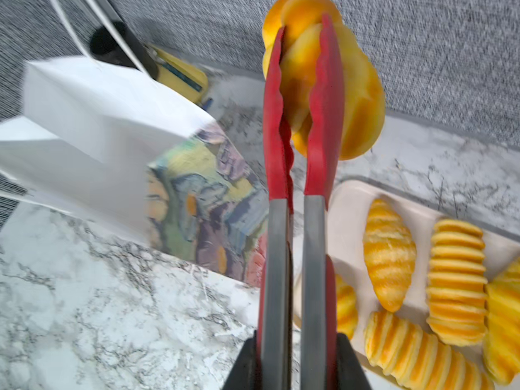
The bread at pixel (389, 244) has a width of 6.5 cm.
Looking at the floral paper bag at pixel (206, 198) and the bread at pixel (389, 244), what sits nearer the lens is the floral paper bag.
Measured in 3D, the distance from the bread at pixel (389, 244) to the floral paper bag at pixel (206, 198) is 23.7 cm.
